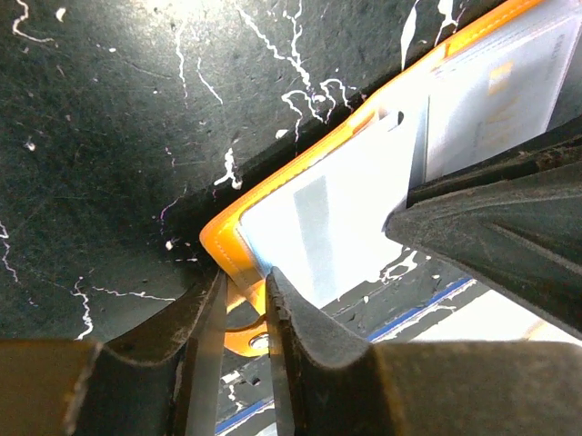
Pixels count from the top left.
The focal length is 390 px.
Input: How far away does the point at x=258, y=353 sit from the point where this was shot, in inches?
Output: Around 8.1in.
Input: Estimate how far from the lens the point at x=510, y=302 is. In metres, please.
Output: Maybe 0.439m.
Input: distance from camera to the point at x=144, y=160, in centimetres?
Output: Close to 10.0cm.
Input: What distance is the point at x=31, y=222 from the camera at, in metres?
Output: About 0.093m.
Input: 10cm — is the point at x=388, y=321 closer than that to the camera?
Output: no
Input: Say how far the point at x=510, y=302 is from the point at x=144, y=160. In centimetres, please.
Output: My estimate is 44.6cm.
